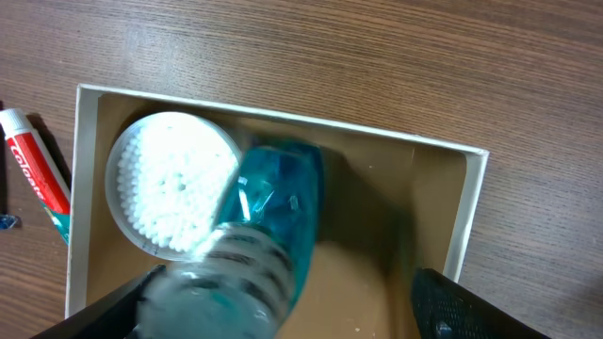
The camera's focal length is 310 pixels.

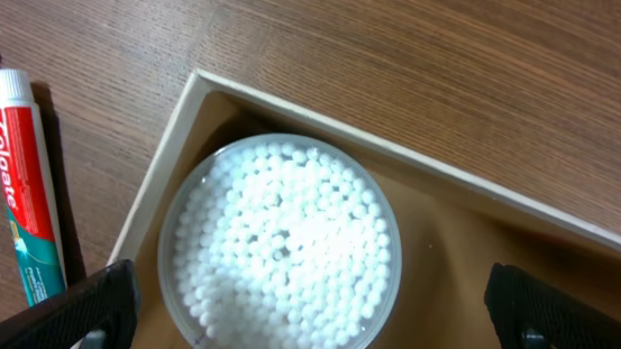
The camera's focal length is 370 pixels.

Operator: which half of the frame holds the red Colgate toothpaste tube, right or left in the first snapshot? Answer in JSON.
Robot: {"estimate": "left"}
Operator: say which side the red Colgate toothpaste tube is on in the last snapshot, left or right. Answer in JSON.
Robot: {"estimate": "left"}
